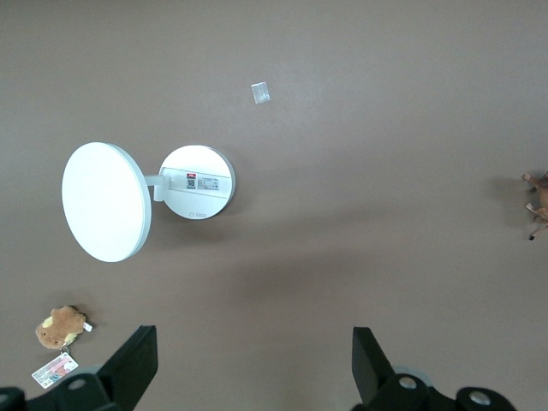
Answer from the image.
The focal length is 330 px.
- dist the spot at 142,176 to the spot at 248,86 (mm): 288
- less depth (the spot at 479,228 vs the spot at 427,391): spot at 427,391
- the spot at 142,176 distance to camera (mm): 304
